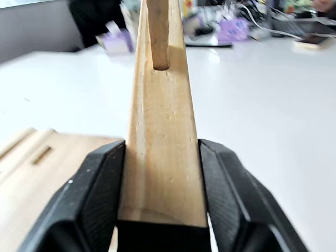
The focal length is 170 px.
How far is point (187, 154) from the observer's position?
0.086m

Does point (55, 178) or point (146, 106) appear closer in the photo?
point (146, 106)

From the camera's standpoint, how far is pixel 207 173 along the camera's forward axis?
0.077 meters

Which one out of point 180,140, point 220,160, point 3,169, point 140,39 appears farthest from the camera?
point 3,169

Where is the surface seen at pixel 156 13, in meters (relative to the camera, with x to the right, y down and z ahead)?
(-0.006, -0.061, 0.094)

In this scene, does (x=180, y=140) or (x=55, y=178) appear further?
(x=55, y=178)

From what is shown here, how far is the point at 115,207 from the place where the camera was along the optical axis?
0.234 ft

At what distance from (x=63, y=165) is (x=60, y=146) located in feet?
0.111

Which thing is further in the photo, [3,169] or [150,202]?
[3,169]

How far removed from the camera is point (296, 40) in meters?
0.510

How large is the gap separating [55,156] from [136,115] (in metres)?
0.150

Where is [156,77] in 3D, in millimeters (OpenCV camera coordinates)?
(-8, -32, 116)

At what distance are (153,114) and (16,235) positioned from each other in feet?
0.498

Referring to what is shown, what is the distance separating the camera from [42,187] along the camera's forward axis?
16.5cm

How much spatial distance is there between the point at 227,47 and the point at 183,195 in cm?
57.4

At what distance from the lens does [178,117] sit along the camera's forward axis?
99 mm

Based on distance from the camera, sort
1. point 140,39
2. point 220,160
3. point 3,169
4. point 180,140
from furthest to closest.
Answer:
point 3,169 > point 140,39 > point 180,140 > point 220,160

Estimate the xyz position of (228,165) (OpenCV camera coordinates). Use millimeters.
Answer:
(23, 15, 64)

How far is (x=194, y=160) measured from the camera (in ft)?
0.275

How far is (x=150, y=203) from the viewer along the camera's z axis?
74mm

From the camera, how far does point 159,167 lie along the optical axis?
0.082m

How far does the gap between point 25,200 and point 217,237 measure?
0.180 meters
